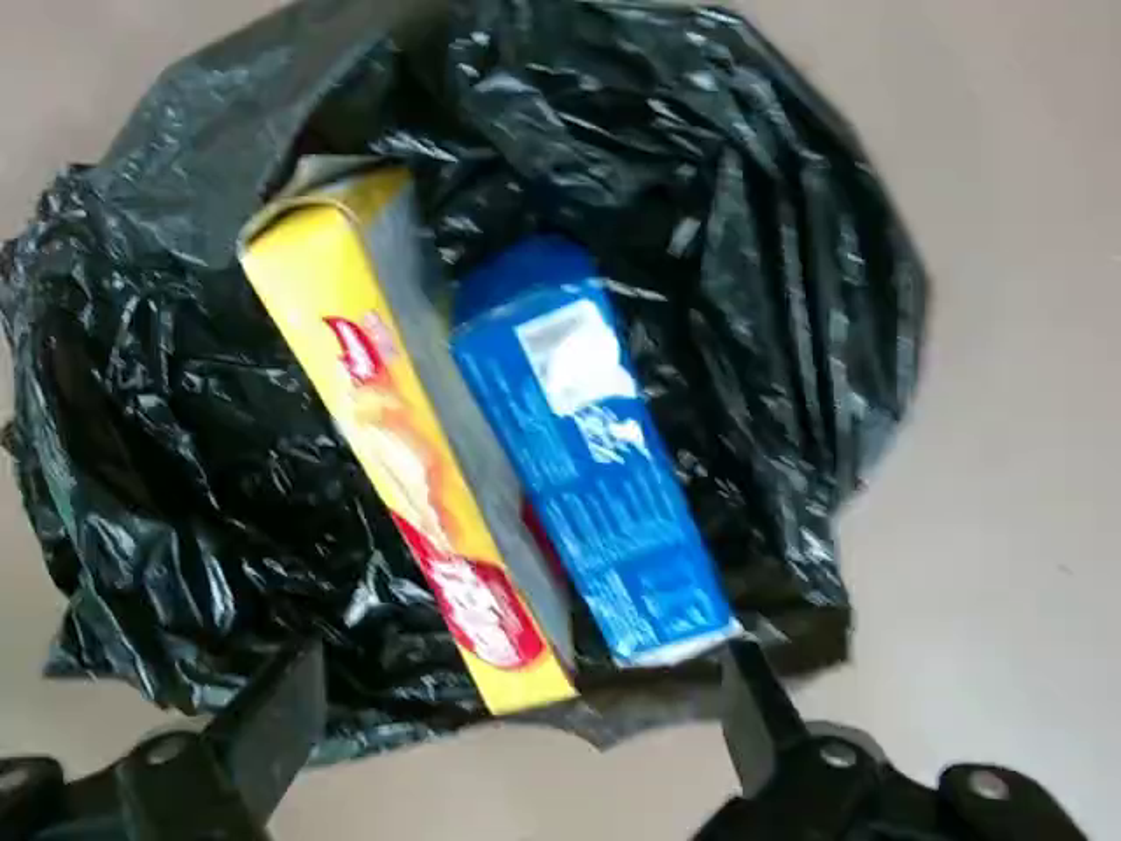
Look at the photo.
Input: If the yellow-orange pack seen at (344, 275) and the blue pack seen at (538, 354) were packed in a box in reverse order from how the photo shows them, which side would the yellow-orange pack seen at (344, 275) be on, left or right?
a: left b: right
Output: b
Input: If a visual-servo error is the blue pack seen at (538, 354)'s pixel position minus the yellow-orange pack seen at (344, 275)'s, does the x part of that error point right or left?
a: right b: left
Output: a
